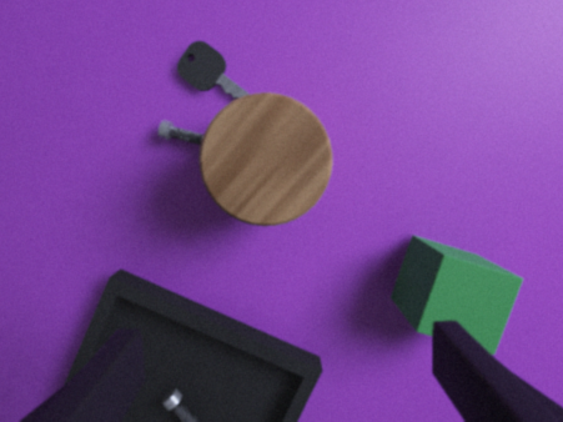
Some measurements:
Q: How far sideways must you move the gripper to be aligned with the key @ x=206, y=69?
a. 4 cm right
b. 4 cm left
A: b
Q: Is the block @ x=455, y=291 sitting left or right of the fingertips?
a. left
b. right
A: b
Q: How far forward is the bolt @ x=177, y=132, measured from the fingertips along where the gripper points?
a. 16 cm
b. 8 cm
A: b
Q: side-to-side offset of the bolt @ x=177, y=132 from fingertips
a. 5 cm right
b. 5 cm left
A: b
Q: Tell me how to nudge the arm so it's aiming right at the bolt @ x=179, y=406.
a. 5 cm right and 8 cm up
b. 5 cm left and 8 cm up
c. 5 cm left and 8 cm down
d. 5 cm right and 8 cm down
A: c
